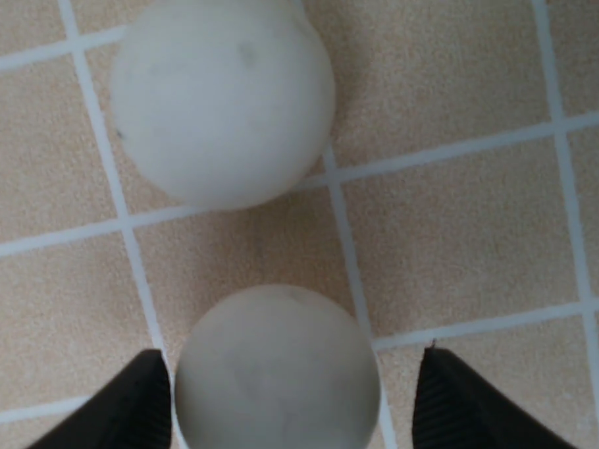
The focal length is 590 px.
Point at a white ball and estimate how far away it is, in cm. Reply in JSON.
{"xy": [278, 387], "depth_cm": 9.8}
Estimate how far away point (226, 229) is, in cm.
13.1
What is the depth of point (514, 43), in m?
0.121
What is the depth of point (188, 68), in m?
0.090
